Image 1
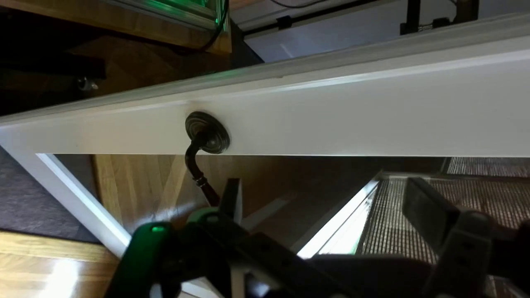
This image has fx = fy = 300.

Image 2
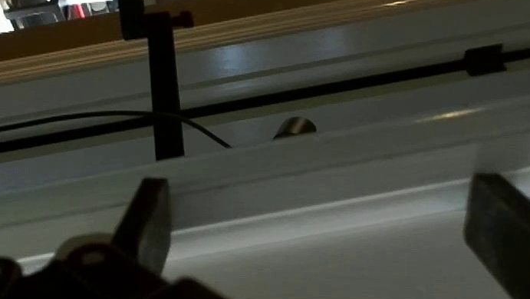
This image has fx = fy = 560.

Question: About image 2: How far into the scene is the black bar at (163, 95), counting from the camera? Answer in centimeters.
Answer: 51.2

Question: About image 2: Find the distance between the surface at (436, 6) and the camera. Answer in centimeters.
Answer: 131.9

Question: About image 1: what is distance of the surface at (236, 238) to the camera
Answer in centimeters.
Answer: 10.0

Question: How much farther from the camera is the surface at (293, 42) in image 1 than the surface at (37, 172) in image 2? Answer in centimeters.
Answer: 48.6

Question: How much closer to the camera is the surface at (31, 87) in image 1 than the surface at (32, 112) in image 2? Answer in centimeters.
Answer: 31.2

